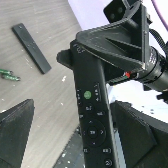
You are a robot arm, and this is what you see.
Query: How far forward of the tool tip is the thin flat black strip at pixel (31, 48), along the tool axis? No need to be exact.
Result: about 10 in
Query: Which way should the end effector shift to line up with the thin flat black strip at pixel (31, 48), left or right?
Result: left
